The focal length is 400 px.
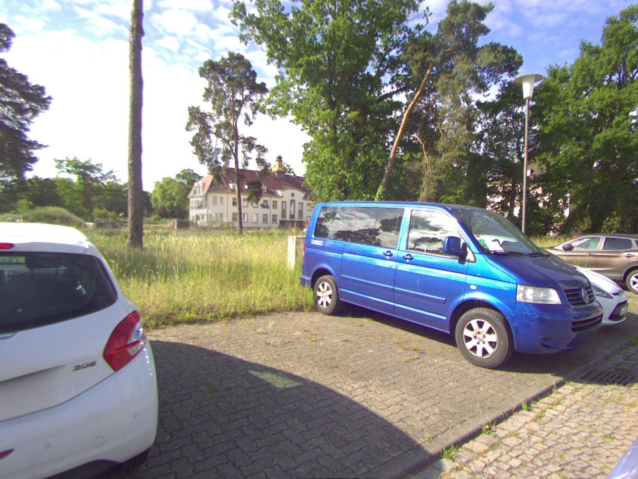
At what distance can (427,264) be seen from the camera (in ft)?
17.2

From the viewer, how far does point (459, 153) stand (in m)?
32.5

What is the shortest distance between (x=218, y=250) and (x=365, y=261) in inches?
170

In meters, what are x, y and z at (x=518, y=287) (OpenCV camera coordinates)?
(2.21, 0.51, 4.27)

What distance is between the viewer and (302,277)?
25.0 feet

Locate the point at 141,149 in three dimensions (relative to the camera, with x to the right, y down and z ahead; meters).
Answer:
(-6.25, -3.04, 14.26)

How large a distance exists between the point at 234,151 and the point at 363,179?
57.4 ft

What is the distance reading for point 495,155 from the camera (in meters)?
38.8

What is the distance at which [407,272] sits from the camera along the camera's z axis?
5420 mm

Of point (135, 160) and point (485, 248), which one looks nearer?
point (485, 248)

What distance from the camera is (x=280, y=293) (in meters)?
7.59

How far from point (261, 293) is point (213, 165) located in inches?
1747

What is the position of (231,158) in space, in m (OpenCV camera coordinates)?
(-11.09, -9.94, 51.07)

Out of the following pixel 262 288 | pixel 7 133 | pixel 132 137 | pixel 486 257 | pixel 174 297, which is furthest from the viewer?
pixel 7 133

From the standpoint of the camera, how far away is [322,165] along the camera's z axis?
1636 inches

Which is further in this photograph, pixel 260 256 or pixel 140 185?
pixel 140 185

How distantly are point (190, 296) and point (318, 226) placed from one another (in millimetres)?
2458

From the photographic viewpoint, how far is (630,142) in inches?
1546

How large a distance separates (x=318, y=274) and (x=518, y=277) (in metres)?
3.74

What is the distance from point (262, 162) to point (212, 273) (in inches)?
1685

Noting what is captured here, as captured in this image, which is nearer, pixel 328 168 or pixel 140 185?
pixel 140 185

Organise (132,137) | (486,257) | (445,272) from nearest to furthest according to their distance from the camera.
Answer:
(486,257) < (445,272) < (132,137)

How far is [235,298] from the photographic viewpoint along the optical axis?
6843 millimetres
